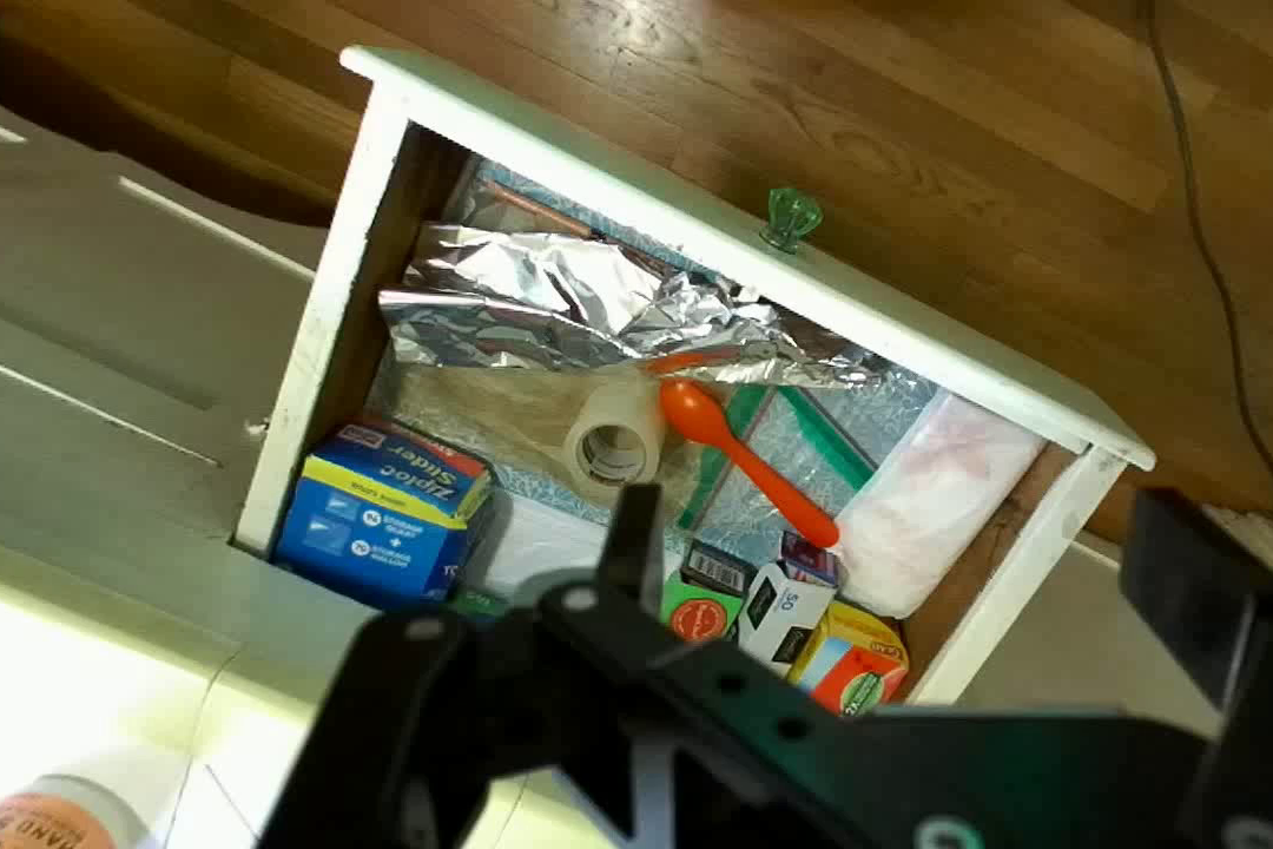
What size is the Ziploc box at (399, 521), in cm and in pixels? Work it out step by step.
Actual size ≈ 10.8 cm
Edges: (298, 479), (469, 551)
Apparent size = √((469 − 298)² + (551 − 479)²) = 186 px
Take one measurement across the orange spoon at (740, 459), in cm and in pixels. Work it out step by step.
Actual size ≈ 15.5 cm
Edges: (663, 382), (828, 547)
Apparent size = √((828 − 663)² + (547 − 382)²) = 233 px
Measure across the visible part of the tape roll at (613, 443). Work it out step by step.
Actual size ≈ 6.1 cm
Edges: (564, 448), (664, 431)
Apparent size = √((664 − 564)² + (448 − 431)²) = 101 px
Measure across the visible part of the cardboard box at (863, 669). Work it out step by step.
Actual size ≈ 6.4 cm
Edges: (812, 637), (894, 689)
Apparent size = √((894 − 812)² + (689 − 637)²) = 97 px
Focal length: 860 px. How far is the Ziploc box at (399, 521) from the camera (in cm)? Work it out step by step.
Distance = focal length × actual size / apparent size = 860 × 10.8 / 186 = 49.9 cm
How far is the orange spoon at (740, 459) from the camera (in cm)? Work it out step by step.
Distance = focal length × actual size / apparent size = 860 × 15.5 / 233 = 57.2 cm
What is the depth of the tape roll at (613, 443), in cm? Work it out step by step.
Distance = focal length × actual size / apparent size = 860 × 6.1 / 101 = 51.9 cm
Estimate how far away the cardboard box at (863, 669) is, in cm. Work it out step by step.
Distance = focal length × actual size / apparent size = 860 × 6.4 / 97 = 56.7 cm
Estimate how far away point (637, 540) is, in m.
0.135
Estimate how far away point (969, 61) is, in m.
1.111
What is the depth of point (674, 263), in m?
0.522
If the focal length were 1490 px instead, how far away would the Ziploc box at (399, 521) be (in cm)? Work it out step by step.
Distance = focal length × actual size / apparent size = 1490 × 10.8 / 186 = 86.5 cm
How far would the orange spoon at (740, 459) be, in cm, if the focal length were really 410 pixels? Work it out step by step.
Distance = focal length × actual size / apparent size = 410 × 15.5 / 233 = 27.3 cm
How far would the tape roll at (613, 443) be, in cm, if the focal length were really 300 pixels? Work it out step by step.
Distance = focal length × actual size / apparent size = 300 × 6.1 / 101 = 18.1 cm
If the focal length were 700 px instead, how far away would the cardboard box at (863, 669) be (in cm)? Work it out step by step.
Distance = focal length × actual size / apparent size = 700 × 6.4 / 97 = 46.2 cm
